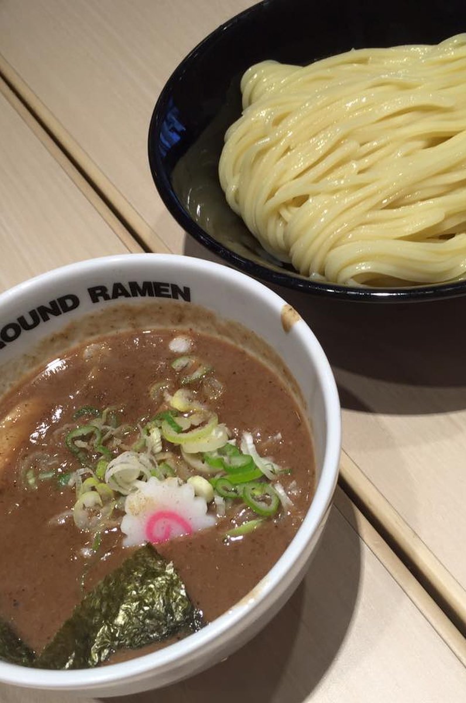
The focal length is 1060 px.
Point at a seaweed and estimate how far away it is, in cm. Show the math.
Pixel: (123, 614)
Opposite edges: (36, 665), (181, 580)
Span in pixels = sqrt((181 - 36)^2 + (665 - 580)^2) = 168 px
True span: about 5.5 cm
Distance from the camera = focal length * true span / span in pixels = 1060 * 5.5 / 168 = 34.7 cm
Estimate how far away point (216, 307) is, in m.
0.399
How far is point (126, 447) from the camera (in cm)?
39.3
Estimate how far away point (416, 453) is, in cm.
42.4
